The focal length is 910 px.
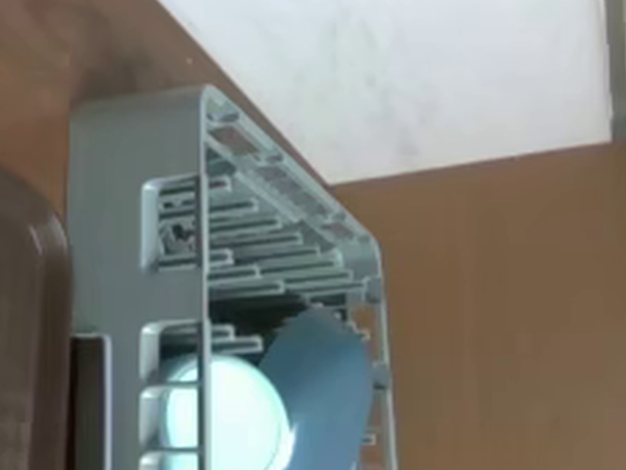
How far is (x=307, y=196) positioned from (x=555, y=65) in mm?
335

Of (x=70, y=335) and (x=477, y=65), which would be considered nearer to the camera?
(x=70, y=335)

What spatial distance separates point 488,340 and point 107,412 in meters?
0.655

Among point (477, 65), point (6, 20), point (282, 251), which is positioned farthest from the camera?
point (477, 65)

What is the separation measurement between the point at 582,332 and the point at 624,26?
1.166 ft

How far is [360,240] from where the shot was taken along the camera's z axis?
99.8cm

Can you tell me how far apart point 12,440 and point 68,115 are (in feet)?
0.764

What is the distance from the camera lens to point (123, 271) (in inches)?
22.65

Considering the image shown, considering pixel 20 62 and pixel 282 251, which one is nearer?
pixel 20 62

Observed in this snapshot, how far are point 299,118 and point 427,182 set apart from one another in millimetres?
233

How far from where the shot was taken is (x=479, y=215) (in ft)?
3.826

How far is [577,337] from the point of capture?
1089mm

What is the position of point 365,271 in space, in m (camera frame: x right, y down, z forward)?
(0.054, 0.040, 1.030)

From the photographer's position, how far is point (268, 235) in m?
0.826

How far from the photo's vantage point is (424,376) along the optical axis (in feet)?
3.707

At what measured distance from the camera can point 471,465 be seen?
1.085 meters

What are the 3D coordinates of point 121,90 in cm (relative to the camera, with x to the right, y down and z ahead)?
(-15.4, -11.6, 70.6)

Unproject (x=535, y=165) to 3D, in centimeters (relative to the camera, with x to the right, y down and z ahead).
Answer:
(26.5, -8.6, 116.2)

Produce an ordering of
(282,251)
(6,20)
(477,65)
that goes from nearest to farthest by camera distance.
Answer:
1. (6,20)
2. (282,251)
3. (477,65)

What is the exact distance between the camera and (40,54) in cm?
59.5

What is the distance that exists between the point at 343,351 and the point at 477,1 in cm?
35.5

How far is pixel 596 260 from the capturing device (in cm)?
110.5
